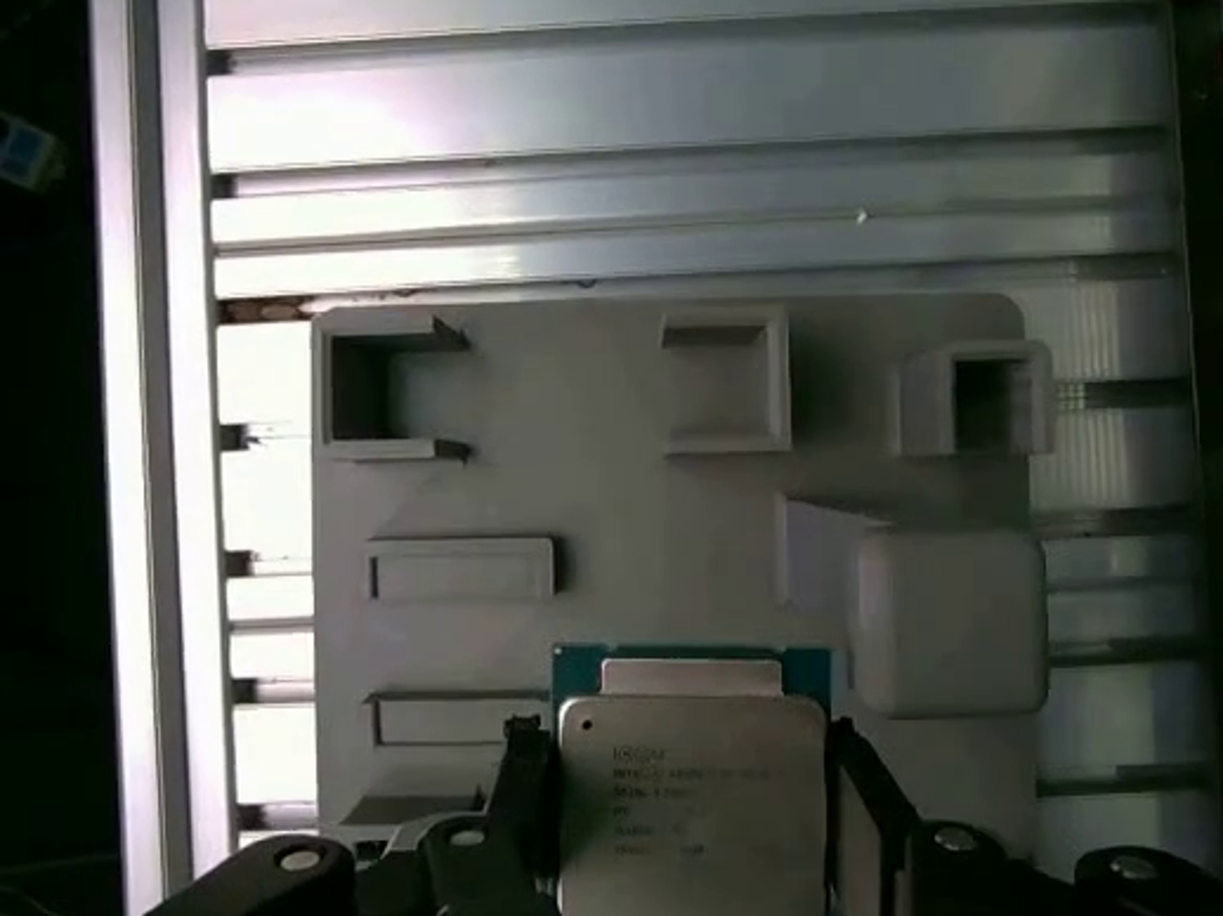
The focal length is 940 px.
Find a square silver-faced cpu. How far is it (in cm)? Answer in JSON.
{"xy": [692, 836], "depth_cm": 14.7}
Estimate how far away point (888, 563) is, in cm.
14.4
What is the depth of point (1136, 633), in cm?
28.4
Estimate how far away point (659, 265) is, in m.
0.290
